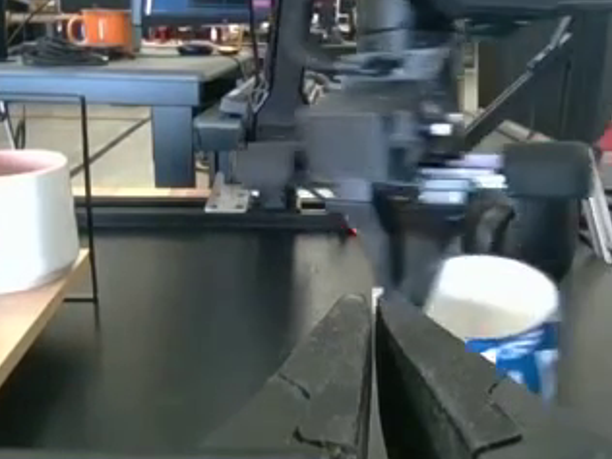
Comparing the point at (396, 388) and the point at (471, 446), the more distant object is the point at (396, 388).
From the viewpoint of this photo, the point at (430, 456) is 7.2 cm away.
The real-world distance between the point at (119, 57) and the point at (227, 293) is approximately 87.2 cm.
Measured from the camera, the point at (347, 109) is 27.4 cm away.
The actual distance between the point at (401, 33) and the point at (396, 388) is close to 24.6 cm.
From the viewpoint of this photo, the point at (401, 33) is 30.0 cm away.
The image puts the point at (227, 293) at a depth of 59.7 cm.
